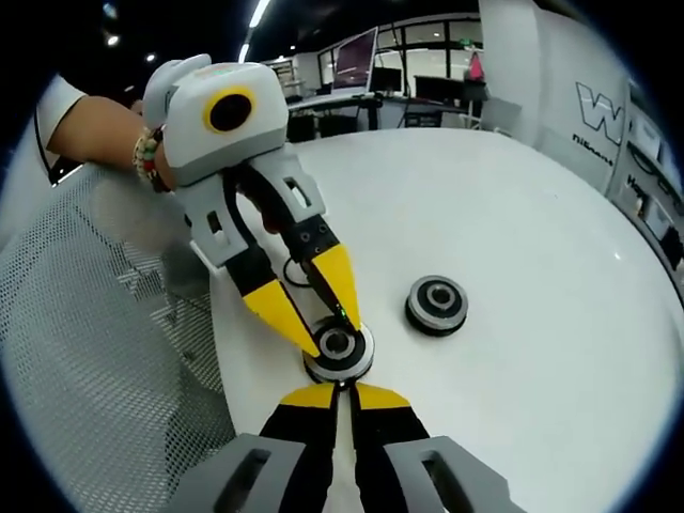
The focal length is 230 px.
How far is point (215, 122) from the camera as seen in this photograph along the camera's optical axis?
75 mm

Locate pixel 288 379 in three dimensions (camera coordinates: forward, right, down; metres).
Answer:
(0.127, -0.036, 0.068)

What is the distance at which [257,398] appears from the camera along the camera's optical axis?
119 millimetres

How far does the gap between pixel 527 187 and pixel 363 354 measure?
0.449 metres

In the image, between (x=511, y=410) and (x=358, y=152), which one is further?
(x=358, y=152)

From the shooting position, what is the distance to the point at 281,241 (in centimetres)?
22.3

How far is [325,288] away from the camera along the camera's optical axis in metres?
0.134

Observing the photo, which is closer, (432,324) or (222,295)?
(432,324)

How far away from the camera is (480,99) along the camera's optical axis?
1.448m

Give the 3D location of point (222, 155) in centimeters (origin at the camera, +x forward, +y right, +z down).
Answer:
(9.4, -6.3, -6.0)

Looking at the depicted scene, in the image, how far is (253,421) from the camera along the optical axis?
0.107 meters

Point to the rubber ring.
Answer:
(366,351)

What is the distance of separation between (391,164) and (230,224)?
329 mm

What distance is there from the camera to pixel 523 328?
0.134 meters

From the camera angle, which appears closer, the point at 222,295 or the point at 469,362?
the point at 469,362

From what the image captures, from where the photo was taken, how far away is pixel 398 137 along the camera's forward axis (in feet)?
1.659

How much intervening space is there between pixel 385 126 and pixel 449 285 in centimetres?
213.3

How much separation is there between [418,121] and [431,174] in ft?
6.474
